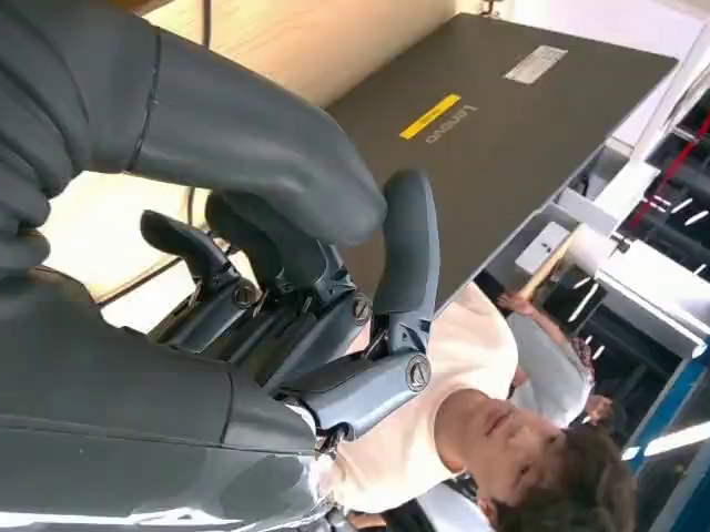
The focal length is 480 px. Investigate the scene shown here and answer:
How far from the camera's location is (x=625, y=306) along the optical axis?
509.3 centimetres

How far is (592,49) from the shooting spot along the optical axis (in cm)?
44.9

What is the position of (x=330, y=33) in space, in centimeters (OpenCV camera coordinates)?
(-2.3, -21.5, 44.6)

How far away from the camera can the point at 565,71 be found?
0.437m

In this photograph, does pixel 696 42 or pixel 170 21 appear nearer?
pixel 170 21

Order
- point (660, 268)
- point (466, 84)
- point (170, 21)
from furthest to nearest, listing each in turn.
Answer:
point (660, 268), point (466, 84), point (170, 21)

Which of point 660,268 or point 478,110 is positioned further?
point 660,268

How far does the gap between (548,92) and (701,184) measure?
5783 millimetres

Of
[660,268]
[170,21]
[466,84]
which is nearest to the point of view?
[170,21]

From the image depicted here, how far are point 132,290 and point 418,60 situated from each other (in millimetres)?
375

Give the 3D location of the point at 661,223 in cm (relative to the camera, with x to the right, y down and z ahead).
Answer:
(339.7, -47.4, 509.1)

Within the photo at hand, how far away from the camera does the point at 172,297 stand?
0.507 m

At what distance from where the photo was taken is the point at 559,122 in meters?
0.395

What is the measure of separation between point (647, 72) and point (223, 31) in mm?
360

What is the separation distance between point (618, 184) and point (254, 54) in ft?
17.169

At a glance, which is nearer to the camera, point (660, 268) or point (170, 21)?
point (170, 21)

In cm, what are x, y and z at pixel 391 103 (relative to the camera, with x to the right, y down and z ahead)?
(3.6, -16.1, 47.4)

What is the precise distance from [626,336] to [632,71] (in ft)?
18.098

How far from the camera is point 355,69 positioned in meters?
0.499

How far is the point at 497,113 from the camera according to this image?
422 mm

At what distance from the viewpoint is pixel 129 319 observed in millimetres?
480

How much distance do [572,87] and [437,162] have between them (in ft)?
0.486

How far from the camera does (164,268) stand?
18.70 inches
